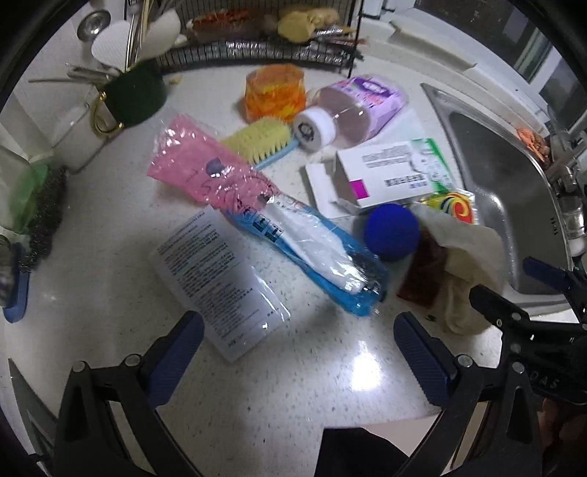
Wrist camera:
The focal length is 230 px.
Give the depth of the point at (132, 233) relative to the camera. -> Estimated at 16.8 cm.
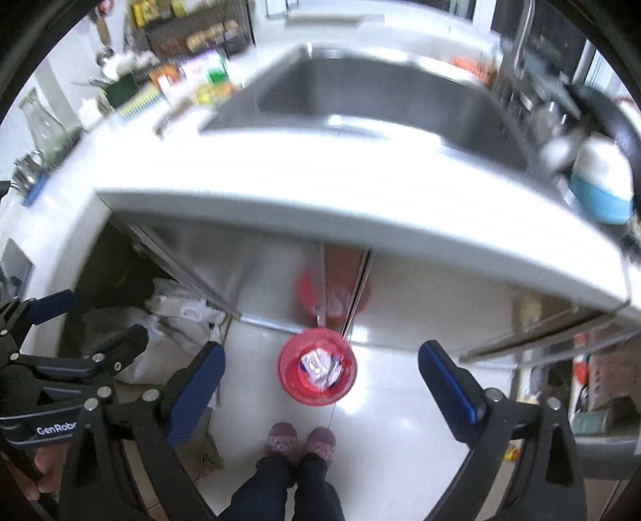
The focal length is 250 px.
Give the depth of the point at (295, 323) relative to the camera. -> Estimated at 76.8 cm.
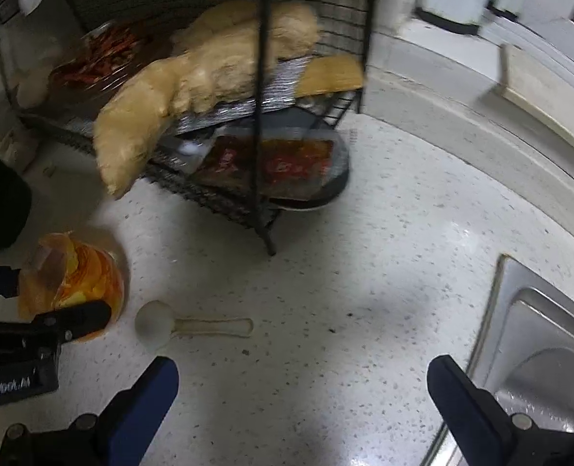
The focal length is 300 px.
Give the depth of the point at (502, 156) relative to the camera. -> Estimated at 20.0 cm.
